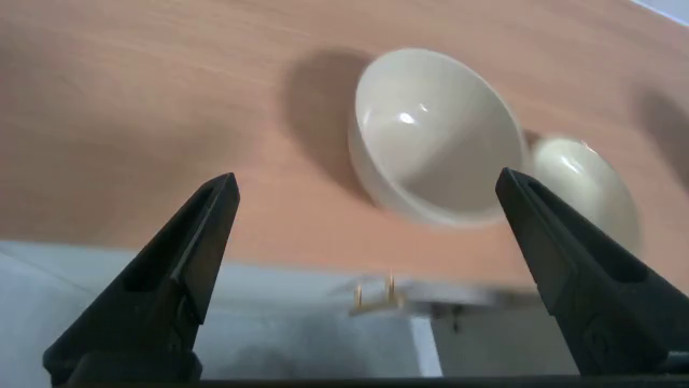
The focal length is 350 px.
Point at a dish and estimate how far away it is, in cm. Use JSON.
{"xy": [588, 182], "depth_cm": 38.0}
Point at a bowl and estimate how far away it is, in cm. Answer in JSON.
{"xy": [436, 135], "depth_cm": 30.2}
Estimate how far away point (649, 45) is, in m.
0.677
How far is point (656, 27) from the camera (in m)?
0.710
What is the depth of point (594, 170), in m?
0.383
